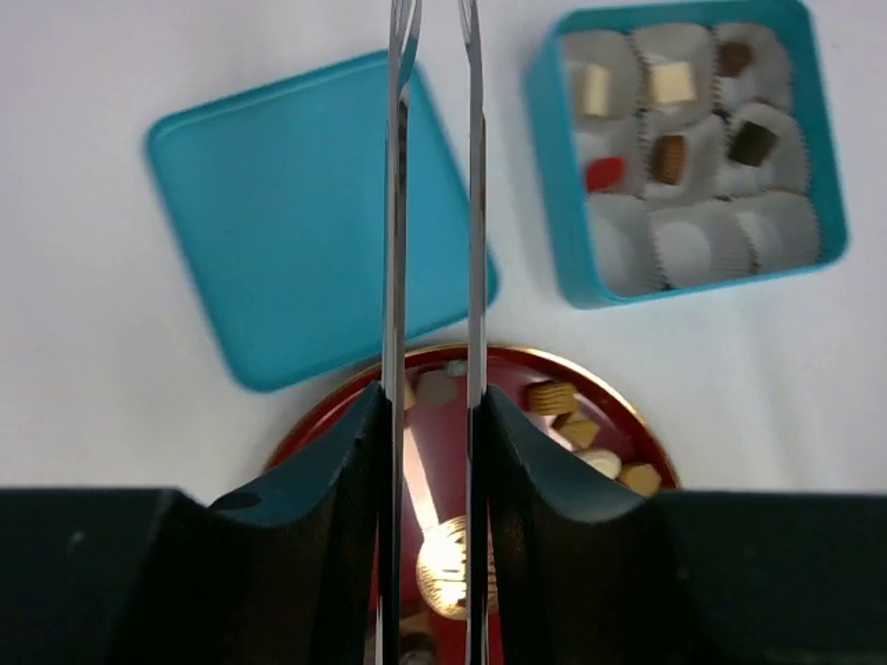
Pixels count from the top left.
Q: Compute the distance along the gripper's forward axis from the finger tips to the teal box at (584, 277). Answer in centimeters. Digits only.
A: 16.6
Q: What is the forward (approach-axis) distance from the jaw tips to the red plate at (516, 367), in centimeters? Digits only.
A: 13.4
Q: Left or right: where is the red plate at (516, 367) relative to the jaws?
A: right
